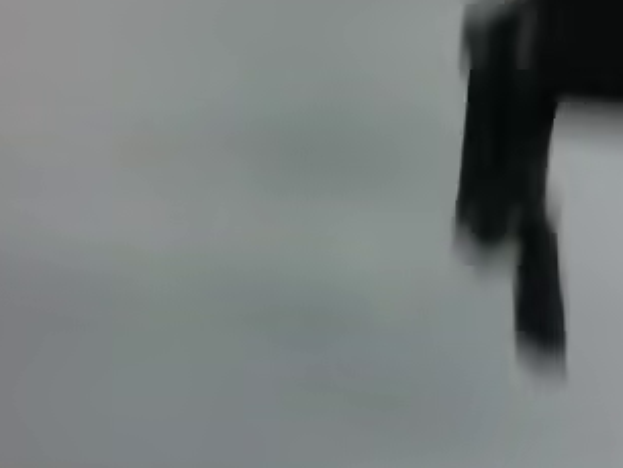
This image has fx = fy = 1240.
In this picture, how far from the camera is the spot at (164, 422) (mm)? about 365 mm
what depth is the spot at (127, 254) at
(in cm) about 40.3 cm
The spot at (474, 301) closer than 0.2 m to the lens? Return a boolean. false
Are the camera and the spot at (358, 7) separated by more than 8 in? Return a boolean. true
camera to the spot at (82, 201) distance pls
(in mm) about 416 mm
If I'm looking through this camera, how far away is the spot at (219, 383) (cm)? about 37.4 cm
